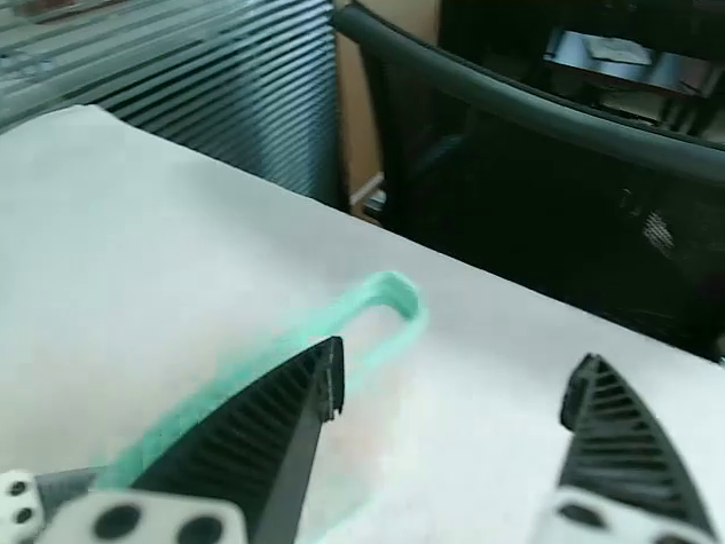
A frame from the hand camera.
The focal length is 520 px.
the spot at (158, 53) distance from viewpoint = 33 in.
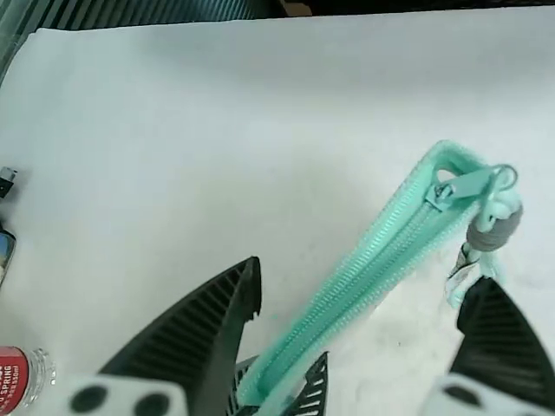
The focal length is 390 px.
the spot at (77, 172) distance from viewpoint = 19 in.
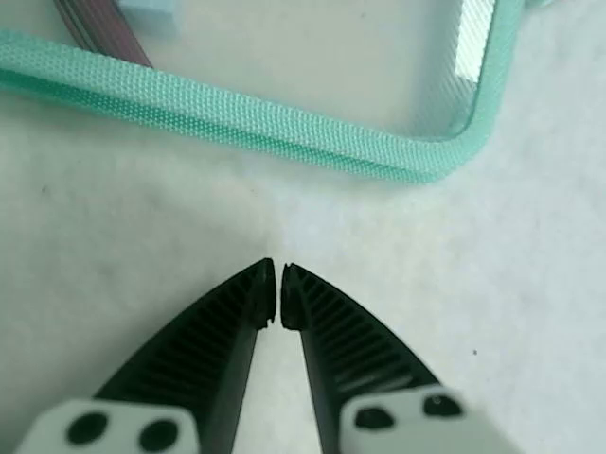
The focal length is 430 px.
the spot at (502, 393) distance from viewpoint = 6 in.
